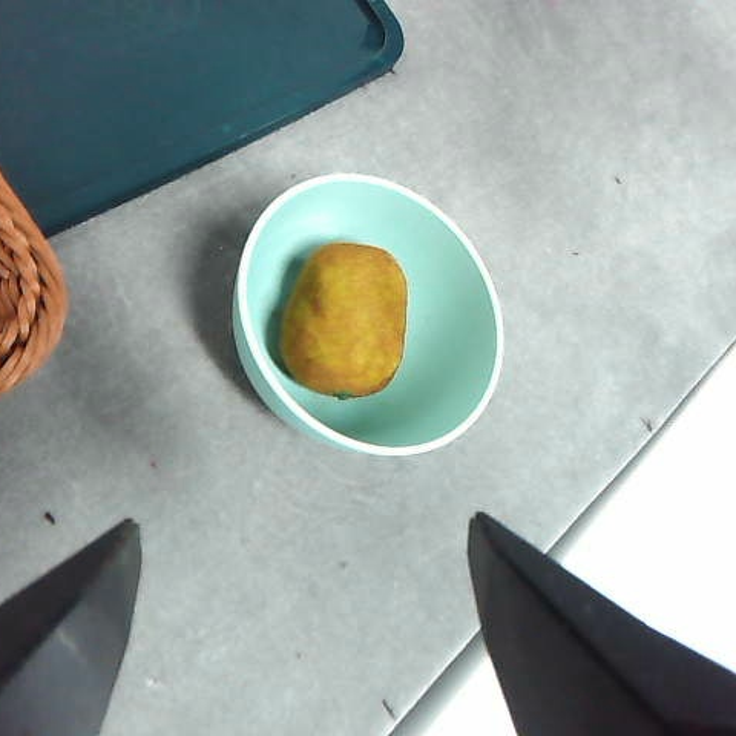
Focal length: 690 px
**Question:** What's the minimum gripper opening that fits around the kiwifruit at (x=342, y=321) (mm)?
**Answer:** About 54mm across.

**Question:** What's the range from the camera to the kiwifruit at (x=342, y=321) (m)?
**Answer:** Its depth is about 0.286m.

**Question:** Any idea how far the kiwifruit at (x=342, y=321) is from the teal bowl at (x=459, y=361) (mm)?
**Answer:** About 62mm, straight-line.

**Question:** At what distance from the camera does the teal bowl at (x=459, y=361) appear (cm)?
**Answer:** Its depth is about 31.3cm.

